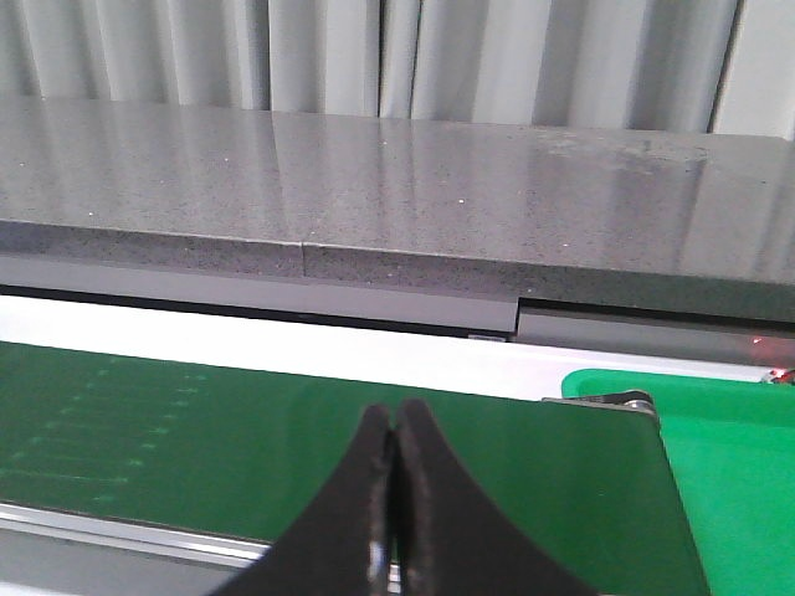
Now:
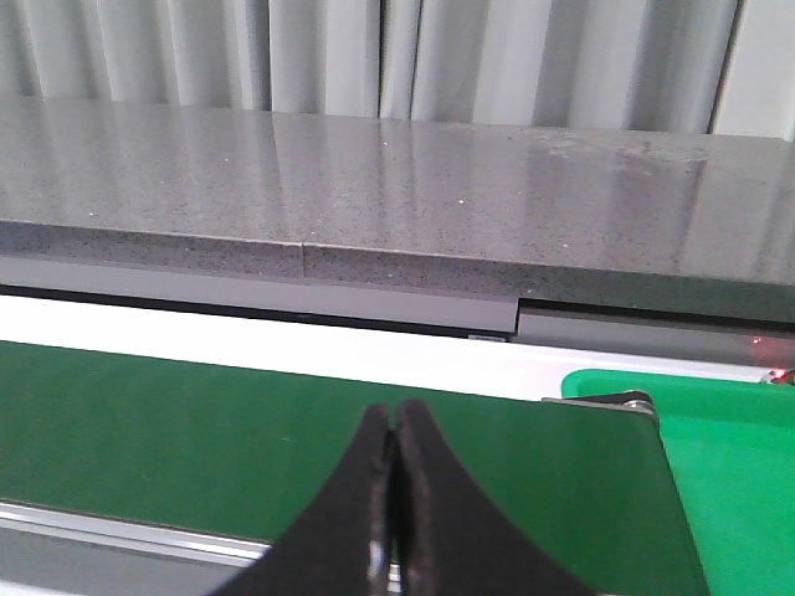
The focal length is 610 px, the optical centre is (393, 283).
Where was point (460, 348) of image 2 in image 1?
[460, 348]
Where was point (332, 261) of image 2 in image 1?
[331, 261]
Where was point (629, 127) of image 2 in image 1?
[629, 126]
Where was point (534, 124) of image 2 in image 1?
[534, 124]
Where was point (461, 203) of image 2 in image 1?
[461, 202]
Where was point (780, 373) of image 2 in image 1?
[781, 372]
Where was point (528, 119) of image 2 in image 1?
[528, 119]
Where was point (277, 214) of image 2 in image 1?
[277, 213]
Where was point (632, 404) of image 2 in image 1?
[633, 403]
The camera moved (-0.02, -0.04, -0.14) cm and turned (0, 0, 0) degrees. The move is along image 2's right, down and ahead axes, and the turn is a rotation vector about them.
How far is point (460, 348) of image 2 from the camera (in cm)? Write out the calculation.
In image 1: (460, 348)
Lens distortion: small
Without the rotation = (460, 348) rotated by (0, 0, 0) degrees = (460, 348)
Disparity in x = 460 - 460 = 0 px, too small to triangulate
Estimated depth ~ 61.8 cm
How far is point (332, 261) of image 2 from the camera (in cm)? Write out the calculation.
In image 1: (331, 261)
Lens distortion: small
Without the rotation = (331, 261) rotated by (0, 0, 0) degrees = (331, 261)
Disparity in x = 331 - 332 = -1 px, too small to triangulate
Estimated depth ~ 61.4 cm
